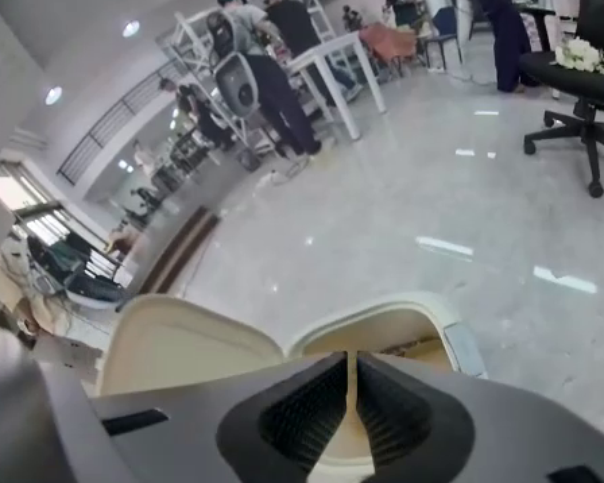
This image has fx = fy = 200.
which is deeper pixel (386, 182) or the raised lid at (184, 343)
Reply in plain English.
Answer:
Pixel (386, 182) is further away.
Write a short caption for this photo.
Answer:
Gripper over an open container in a busy workspace
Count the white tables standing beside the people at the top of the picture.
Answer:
There is one white table.
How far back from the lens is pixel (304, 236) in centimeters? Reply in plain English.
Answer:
Roughly 113.6 cm.
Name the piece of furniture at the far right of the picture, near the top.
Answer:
A black swivel office chair
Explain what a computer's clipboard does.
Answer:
It temporarily holds copied or cut data so that it can be pasted elsewhere.
